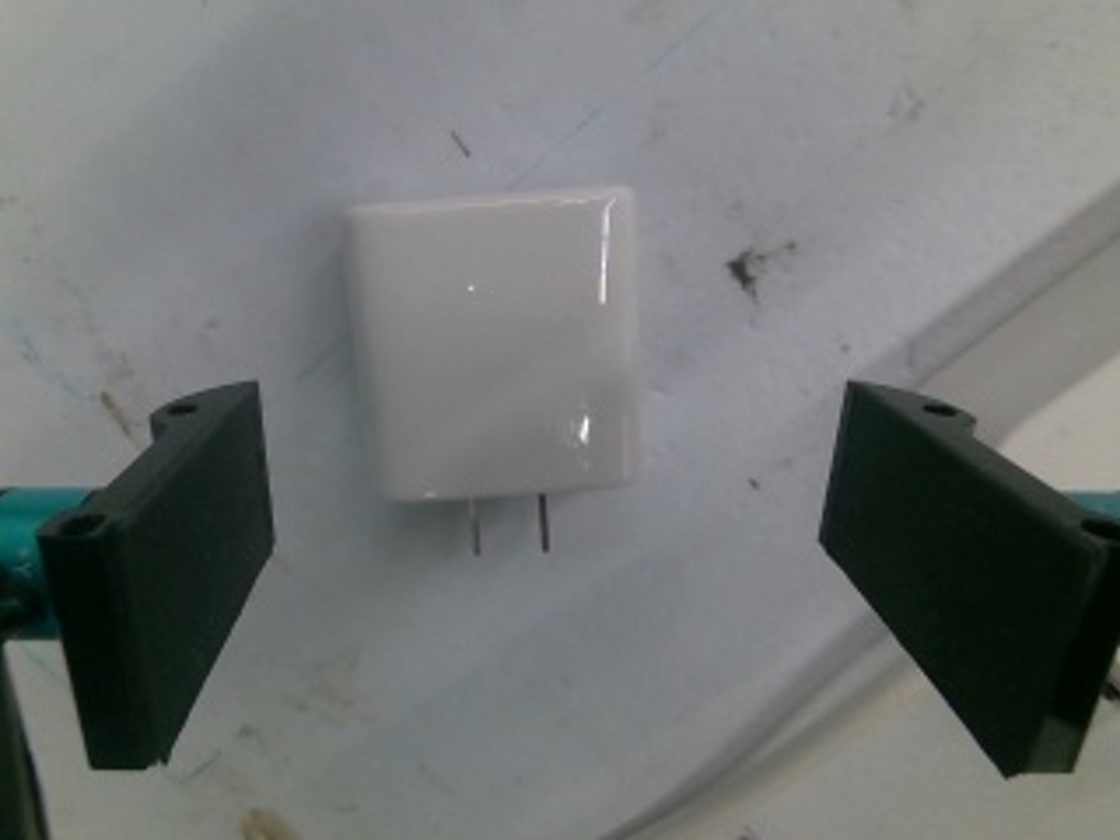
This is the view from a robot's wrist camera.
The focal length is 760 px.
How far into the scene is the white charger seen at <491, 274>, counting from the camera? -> 112 millimeters
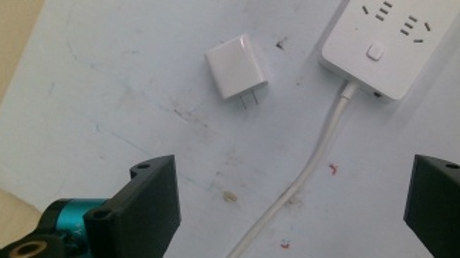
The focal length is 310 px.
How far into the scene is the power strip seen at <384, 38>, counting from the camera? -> 270 millimeters
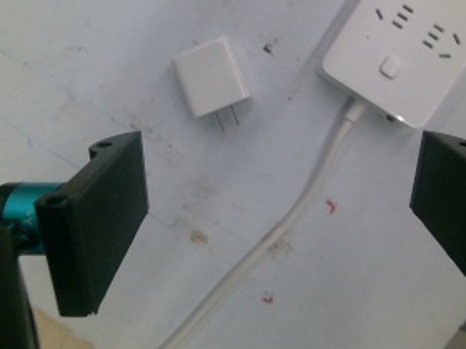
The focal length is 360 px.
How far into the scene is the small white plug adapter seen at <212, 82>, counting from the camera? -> 264 millimeters
